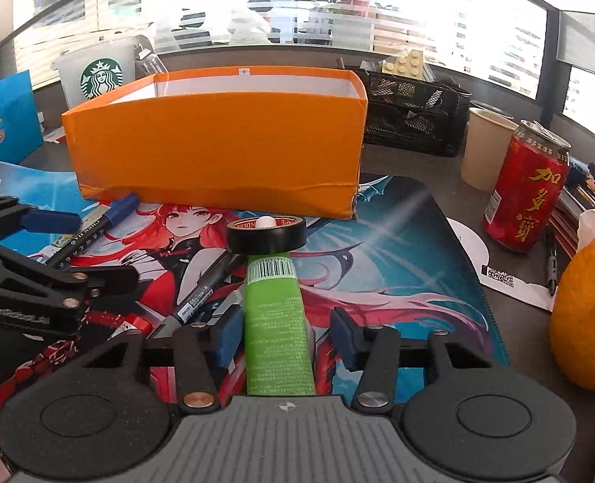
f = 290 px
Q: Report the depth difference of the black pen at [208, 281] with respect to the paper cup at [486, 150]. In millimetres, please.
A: Around -111 mm.
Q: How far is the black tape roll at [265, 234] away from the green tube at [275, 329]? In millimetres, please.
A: Around 66 mm.
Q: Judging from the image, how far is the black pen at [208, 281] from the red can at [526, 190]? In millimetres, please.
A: Around 258 mm.
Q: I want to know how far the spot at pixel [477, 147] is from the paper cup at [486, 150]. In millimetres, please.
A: Around 13 mm.
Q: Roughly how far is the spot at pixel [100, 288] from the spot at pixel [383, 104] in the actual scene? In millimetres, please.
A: Around 406 mm.
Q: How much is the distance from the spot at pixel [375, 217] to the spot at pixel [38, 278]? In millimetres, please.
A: Around 250 mm.
